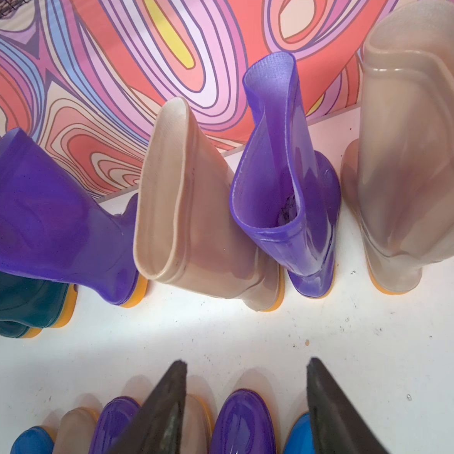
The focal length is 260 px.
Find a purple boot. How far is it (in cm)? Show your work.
Position in the image: (243, 437)
Edges: (216, 423), (271, 423)
Span in the image = 271 − 216 = 55 px
Real span ≈ 7.0 cm
Distance from the camera = focal length × real span ÷ span in the image = 260 × 7.0 ÷ 55 = 33.1 cm
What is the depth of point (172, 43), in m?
0.435
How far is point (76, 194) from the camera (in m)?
0.399
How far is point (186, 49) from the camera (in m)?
0.443
